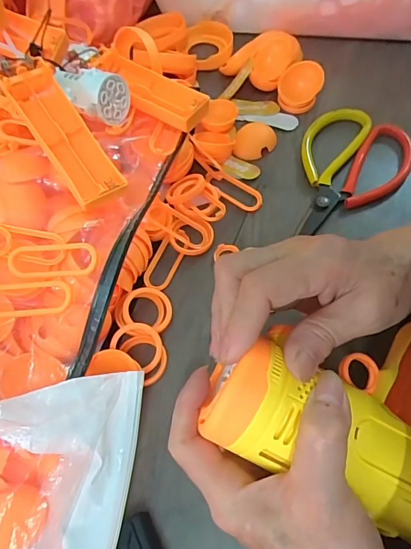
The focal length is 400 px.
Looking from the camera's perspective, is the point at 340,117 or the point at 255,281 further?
the point at 340,117

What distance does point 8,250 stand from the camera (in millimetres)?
248

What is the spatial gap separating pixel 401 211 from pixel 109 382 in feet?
0.845

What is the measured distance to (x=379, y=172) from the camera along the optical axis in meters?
0.331

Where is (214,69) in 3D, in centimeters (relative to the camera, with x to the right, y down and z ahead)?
(1.0, -20.8, 41.1)

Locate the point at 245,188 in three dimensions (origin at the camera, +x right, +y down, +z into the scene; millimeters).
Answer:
(34, -72, 338)

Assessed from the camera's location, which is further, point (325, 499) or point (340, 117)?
point (340, 117)

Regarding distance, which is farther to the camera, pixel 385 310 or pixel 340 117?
pixel 340 117

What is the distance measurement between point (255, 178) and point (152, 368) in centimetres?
18.1

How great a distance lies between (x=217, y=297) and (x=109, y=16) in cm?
32.3

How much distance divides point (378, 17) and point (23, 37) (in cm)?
32.3

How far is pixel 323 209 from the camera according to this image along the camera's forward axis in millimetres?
317

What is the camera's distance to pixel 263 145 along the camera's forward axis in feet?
1.174

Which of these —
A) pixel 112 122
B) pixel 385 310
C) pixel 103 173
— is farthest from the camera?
pixel 112 122

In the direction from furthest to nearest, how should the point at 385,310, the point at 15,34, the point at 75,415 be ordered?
1. the point at 15,34
2. the point at 75,415
3. the point at 385,310

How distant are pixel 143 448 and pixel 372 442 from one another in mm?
139

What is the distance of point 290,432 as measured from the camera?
0.181 m

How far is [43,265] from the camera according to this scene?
0.247 m

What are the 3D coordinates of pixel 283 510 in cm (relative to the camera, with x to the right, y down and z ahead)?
(3.4, 10.3, 17.1)

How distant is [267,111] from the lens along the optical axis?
14.95 inches

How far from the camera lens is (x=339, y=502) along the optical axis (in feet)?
0.525

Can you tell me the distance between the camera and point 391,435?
19.0 centimetres

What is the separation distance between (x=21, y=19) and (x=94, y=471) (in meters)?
0.350
